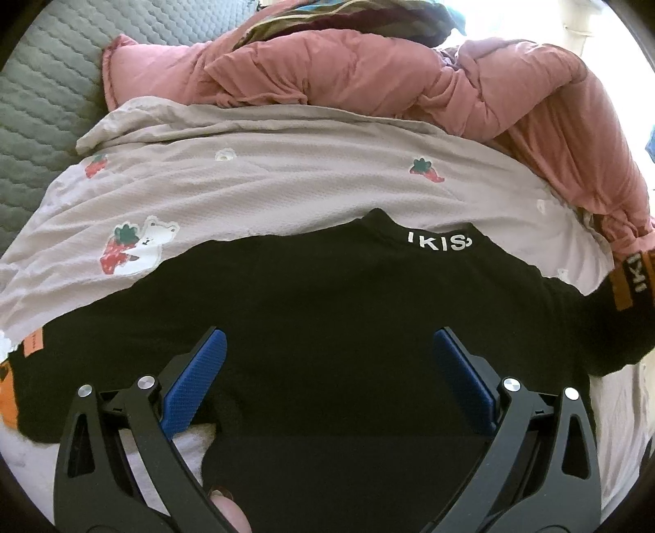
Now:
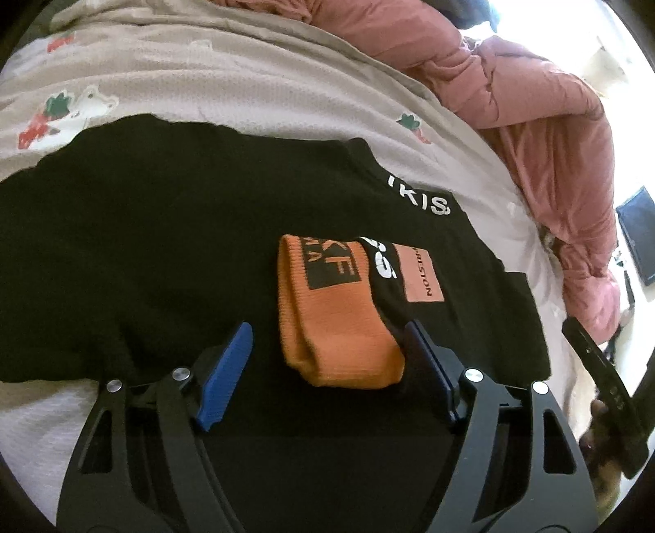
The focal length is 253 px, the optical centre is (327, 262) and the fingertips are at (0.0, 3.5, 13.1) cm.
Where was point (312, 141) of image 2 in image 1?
[337, 226]
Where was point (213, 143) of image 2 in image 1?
[262, 251]
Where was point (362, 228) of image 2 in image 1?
[387, 290]
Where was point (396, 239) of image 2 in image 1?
[421, 287]
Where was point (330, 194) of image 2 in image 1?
[358, 269]
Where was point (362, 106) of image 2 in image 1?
[372, 172]
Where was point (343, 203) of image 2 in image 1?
[367, 274]
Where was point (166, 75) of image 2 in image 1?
[207, 198]
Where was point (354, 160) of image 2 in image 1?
[373, 231]
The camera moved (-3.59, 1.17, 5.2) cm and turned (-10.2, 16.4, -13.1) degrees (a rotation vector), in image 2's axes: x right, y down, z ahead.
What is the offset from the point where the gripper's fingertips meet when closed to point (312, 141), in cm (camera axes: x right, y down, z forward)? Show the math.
In image 1: (337, 226)
Lens distortion: small
With the camera's turn undone = (337, 226) rotated by (10.2, -16.4, 13.1) degrees = (277, 172)
Parallax in x = 277 − 312 = -35 px
Pixels from centre = 277 − 327 = -50 px
Depth = (focal length × move right − pixels from centre × move ahead) ÷ parallax = (253 × (-3.59) − (-50) × 5.2) ÷ (-35) = (-908.27 − (-260)) ÷ (-35) = -648.27 ÷ (-35) = 18.5 cm
Right of the camera ≈ -1.2 cm
Down from the camera ≈ -9.6 cm
Offset = (right, down, depth) − fingertips = (-1.2, -9.6, 18.5) − (0.0, 3.5, 13.1) = (-1.2, -13.1, 5.4) cm
If I closed now, would that point be between the fingertips? no
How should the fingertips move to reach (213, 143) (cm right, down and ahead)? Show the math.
In image 1: (262, 251)
Lens distortion: too large to triangulate
Estimated depth ≈ 13.9 cm
Right of the camera ≈ -7.4 cm
Down from the camera ≈ -7.7 cm
Offset = (right, down, depth) − fingertips = (-7.4, -7.7, 13.9) − (0.0, 3.5, 13.1) = (-7.4, -11.2, 0.8) cm
If I closed now, would that point be between the fingertips? no
